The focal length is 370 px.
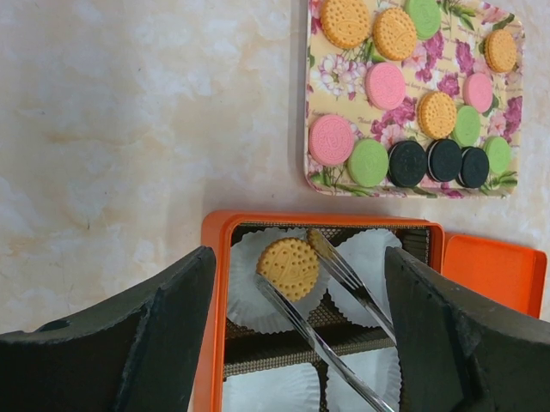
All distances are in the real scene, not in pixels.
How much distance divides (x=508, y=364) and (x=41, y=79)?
0.282 metres

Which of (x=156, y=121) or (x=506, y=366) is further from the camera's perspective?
(x=156, y=121)

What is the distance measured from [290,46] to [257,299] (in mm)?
211

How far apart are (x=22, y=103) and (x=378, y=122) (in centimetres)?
27.9

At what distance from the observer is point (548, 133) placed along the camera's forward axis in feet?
1.574

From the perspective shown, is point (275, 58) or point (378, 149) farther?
point (378, 149)

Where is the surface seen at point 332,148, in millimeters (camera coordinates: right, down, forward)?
(50, -51, 323)

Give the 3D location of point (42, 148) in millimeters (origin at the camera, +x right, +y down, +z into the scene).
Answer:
(-148, -37, 244)

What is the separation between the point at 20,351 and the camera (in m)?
0.048

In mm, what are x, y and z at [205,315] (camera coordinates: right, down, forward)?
(-25, 40, 137)

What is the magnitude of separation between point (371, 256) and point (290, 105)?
0.159 meters

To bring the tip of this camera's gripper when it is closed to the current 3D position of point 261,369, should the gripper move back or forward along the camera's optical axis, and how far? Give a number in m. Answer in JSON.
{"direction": "forward", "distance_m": 0.117}

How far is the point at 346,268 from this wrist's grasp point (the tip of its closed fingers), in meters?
0.195

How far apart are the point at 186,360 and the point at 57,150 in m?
0.194

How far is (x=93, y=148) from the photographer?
0.839ft

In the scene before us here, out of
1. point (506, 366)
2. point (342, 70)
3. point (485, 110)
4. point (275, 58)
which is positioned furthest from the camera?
point (485, 110)

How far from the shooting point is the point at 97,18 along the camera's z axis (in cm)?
25.3

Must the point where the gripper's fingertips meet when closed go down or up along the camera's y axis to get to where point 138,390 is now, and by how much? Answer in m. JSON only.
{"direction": "down", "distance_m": 0.020}

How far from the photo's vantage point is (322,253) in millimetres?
301

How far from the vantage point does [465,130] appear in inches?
15.32

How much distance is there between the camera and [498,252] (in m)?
0.446

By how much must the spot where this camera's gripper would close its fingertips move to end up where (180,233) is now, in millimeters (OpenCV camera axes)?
(-80, 1, 134)

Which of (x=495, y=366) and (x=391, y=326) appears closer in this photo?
(x=495, y=366)

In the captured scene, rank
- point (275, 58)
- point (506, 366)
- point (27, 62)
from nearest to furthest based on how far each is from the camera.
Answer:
point (506, 366) < point (27, 62) < point (275, 58)

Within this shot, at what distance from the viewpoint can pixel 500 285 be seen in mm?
451

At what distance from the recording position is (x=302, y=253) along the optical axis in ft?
0.935

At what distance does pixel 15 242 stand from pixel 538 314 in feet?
1.875
